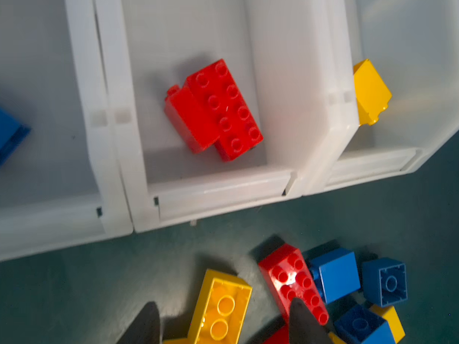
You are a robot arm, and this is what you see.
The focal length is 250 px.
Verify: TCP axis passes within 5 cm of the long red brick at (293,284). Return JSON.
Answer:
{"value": false}
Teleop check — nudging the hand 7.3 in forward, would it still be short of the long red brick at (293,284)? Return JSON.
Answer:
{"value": false}
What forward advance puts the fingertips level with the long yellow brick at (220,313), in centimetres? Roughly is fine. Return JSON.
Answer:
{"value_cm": 5}
